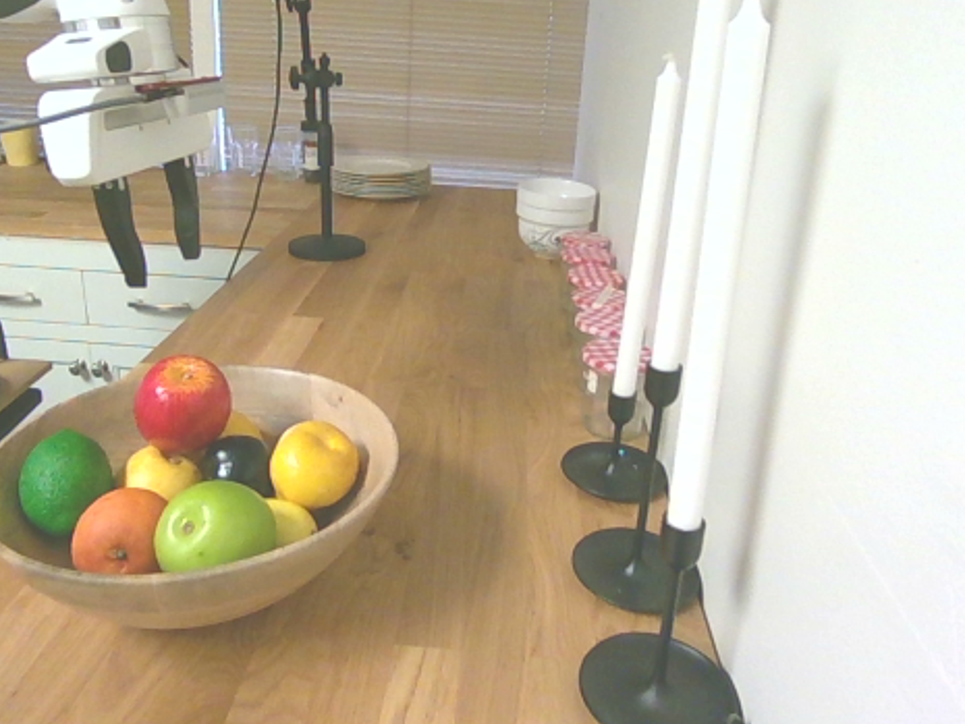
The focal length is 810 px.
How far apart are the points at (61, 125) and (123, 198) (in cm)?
8.0
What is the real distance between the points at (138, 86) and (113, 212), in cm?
10.8
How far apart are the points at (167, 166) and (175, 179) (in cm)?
1.4
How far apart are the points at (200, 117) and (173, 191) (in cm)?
7.7
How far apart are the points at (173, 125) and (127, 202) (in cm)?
9.4
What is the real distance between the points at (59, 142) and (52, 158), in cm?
1.5
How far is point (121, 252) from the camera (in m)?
0.690
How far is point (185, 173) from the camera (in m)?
0.764
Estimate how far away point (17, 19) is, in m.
0.688
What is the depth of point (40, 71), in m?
0.618
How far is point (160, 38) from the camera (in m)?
0.673
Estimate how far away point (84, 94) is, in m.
0.612
